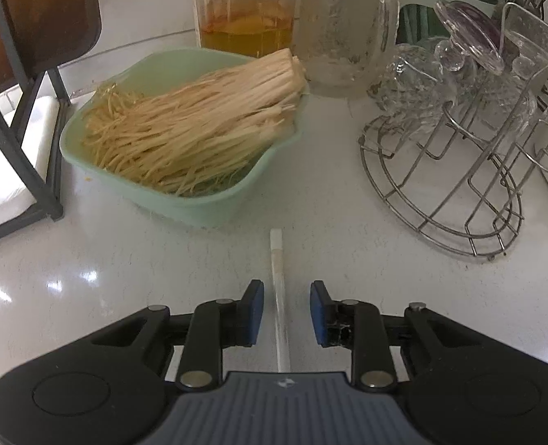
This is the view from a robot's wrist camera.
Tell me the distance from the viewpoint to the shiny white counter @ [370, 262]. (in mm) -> 191 millimetres
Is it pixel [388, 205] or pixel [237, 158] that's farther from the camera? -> pixel [388, 205]
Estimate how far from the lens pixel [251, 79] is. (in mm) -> 149 millimetres
